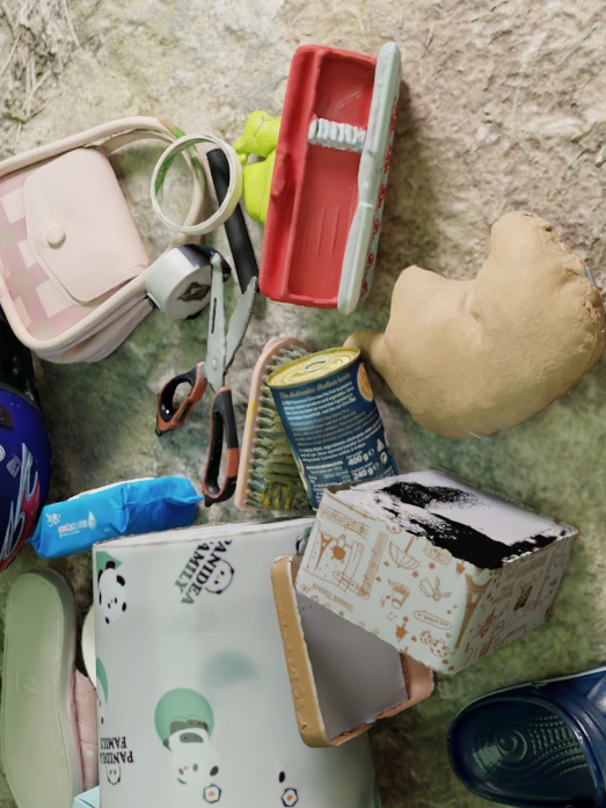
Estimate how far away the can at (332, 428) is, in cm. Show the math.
Opposite edges: (307, 354), (354, 482)
Real span across the line of sight ≈ 10.6 cm
Apparent span = √((354 - 307)² + (482 - 354)²) = 136 px
Focal length ≈ 1060 px
Distance from the camera = focal length × real span / apparent span = 1060 × 10.6 / 136 = 82.6 cm
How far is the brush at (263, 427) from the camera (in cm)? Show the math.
Opposite edges: (273, 338), (272, 510)
Real span across the line of sight ≈ 14.4 cm
Apparent span = √((273 - 272)² + (510 - 338)²) = 172 px
Distance from the camera = focal length × real span / apparent span = 1060 × 14.4 / 172 = 88.7 cm
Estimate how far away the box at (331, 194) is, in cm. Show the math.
Opposite edges: (346, 49), (308, 306)
Real span across the line of sight ≈ 19.8 cm
Apparent span = √((346 - 308)² + (306 - 49)²) = 260 px
Distance from the camera = focal length × real span / apparent span = 1060 × 19.8 / 260 = 80.7 cm
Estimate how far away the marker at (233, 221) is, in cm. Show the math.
Opposite edges: (215, 149), (249, 281)
Real span across the line of sight ≈ 11.8 cm
Apparent span = √((249 - 215)² + (281 - 149)²) = 136 px
Distance from the camera = focal length × real span / apparent span = 1060 × 11.8 / 136 = 92.0 cm
